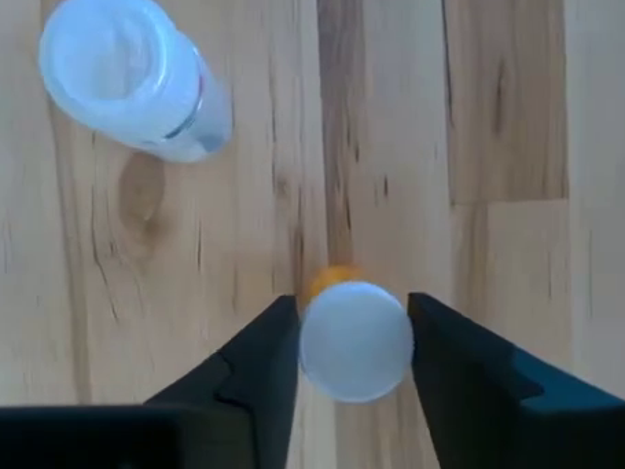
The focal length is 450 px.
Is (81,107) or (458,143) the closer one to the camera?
(81,107)

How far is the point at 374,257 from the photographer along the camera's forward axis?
16.4 centimetres

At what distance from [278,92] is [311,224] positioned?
49 millimetres

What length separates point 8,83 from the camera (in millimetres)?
160

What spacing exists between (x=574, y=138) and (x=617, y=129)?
16mm

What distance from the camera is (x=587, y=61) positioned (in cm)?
16.2

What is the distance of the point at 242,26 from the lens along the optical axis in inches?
6.34

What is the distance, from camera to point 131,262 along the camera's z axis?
163 millimetres

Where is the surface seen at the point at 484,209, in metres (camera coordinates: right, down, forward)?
(0.063, -0.009, 0.164)

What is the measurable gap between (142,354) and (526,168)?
6.19 inches

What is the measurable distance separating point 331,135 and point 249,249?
51mm

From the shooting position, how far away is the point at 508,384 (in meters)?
0.064

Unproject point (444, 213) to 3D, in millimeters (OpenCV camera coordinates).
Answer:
(48, -8, 164)

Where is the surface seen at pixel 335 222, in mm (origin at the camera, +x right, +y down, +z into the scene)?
(9, -4, 163)

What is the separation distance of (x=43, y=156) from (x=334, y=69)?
0.361 ft

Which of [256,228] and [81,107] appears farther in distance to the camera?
[256,228]

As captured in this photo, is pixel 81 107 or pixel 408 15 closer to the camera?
pixel 81 107

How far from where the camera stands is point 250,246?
16.3cm

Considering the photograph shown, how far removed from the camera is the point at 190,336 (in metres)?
0.164

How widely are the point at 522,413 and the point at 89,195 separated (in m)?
0.155

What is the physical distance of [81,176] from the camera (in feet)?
0.531
